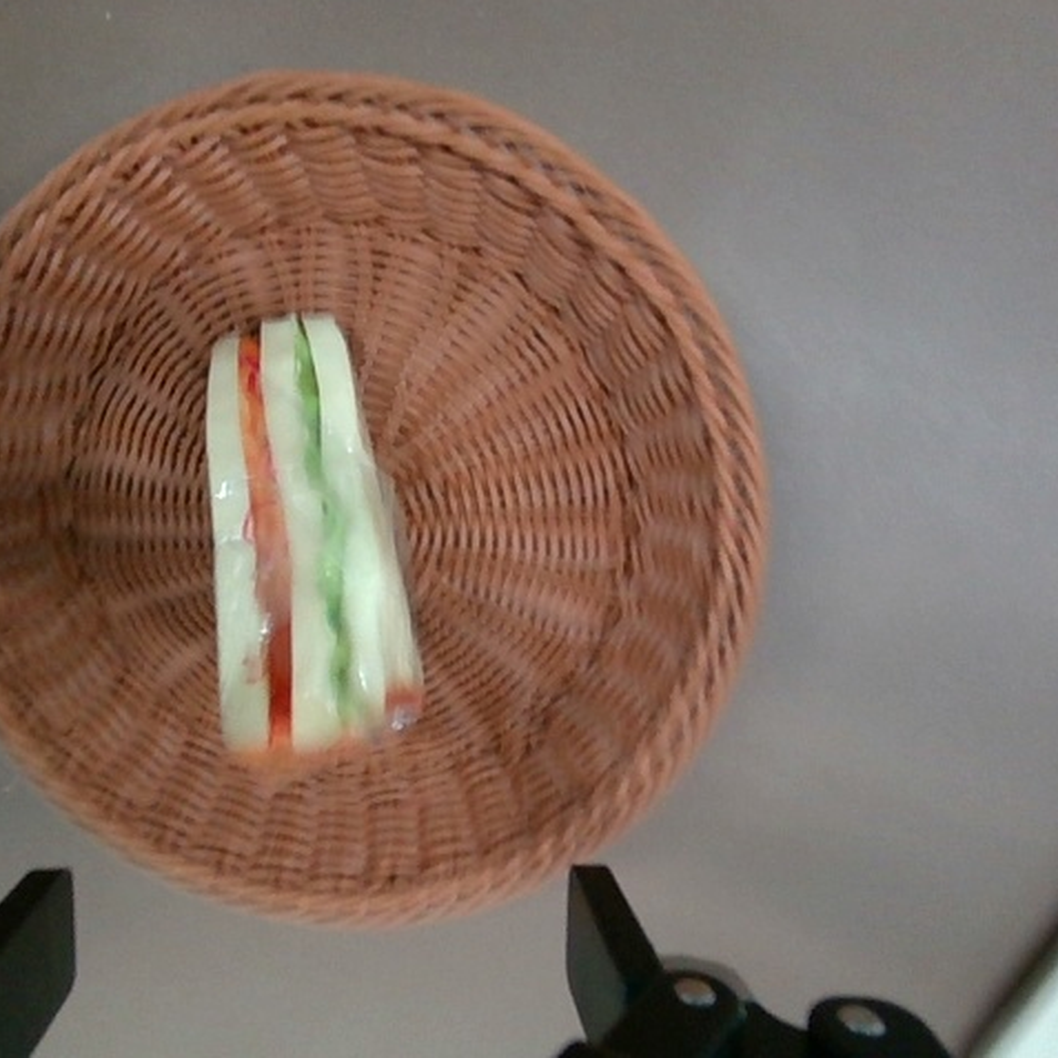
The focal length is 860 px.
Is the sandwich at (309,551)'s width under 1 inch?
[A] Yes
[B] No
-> B
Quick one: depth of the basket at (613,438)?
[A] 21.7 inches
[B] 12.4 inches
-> B
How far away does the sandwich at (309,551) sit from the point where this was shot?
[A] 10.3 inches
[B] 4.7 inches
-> A
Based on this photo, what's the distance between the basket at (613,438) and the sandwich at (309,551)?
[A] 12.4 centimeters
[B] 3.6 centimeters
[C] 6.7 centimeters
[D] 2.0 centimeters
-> A
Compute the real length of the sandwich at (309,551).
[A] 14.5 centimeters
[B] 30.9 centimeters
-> A
